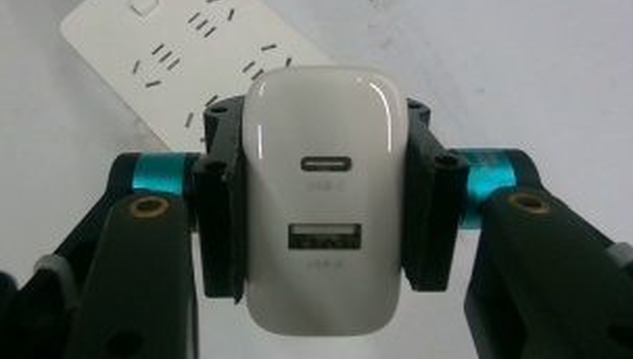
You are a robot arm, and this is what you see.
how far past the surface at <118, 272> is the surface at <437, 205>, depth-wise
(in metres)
about 0.028 meters
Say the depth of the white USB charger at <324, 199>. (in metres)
about 0.095 meters
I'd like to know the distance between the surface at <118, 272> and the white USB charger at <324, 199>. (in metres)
about 0.046 meters
